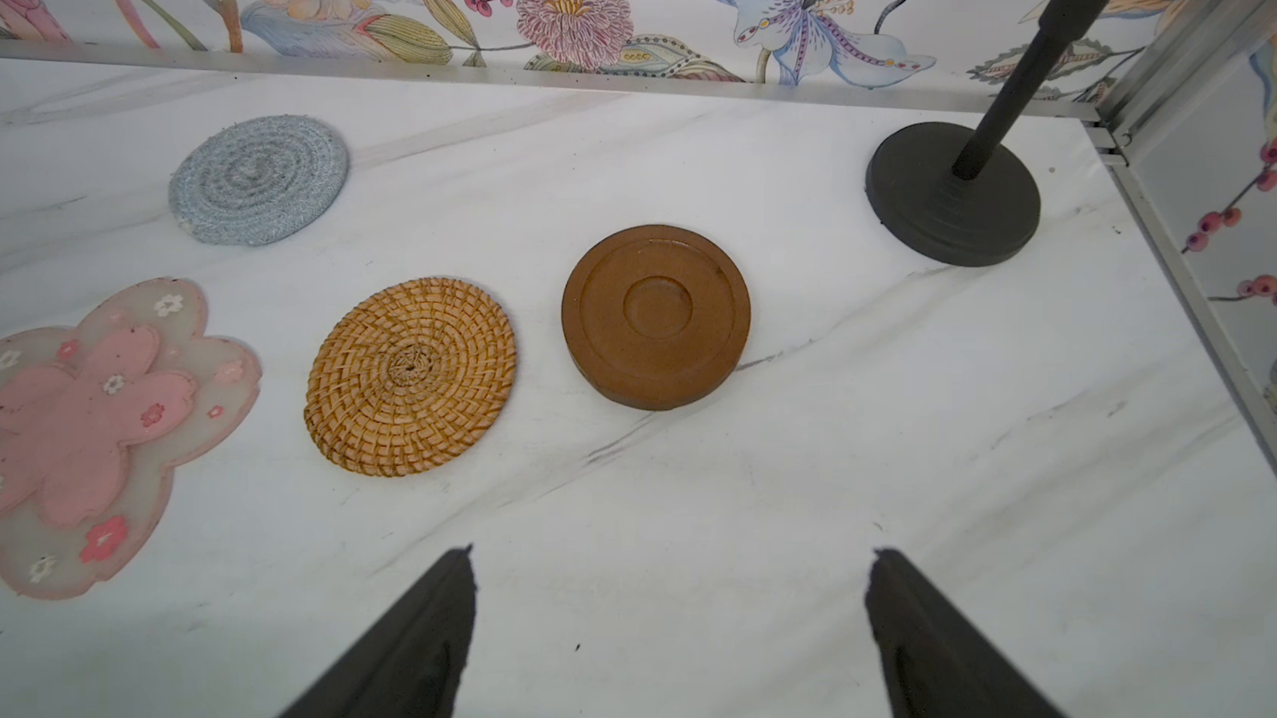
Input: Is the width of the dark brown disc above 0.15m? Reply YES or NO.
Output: NO
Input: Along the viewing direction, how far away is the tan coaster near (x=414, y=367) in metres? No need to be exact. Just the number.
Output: 0.27
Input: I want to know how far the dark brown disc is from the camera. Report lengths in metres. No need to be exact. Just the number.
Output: 0.30
